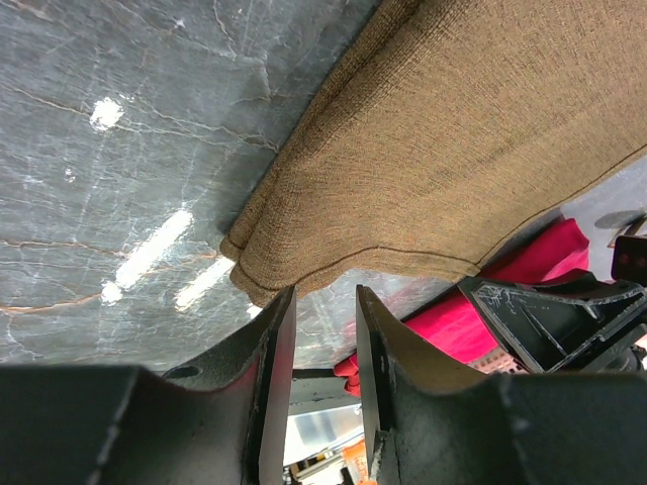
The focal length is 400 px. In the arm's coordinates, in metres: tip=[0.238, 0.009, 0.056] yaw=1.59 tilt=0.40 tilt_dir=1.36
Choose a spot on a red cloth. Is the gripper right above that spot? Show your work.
Red cloth: at (450, 325)
Spot straight below the gripper: (291, 222)
Error right in the image ≈ 0.141 m
Error up in the image ≈ -0.229 m
Image right, in the arm's axes = (cos(yaw), sin(yaw)) = (cos(1.59), sin(1.59)) = (-0.019, 1.000)
Image up, in the arm's axes = (-sin(yaw), cos(yaw)) = (-1.000, -0.019)
Move = error right × image right + error up × image up = 0.141 × (-0.019, 1.000) + (-0.229) × (-1.000, -0.019) = (0.226, 0.145) m
Target = tip + move = (0.238, 0.009) + (0.226, 0.145) = (0.464, 0.154) m
Length of the move = √(0.226² + 0.145²) = 0.269 m
Lined up (within 0.02 m)? 0.269 ≥ 0.02, so no
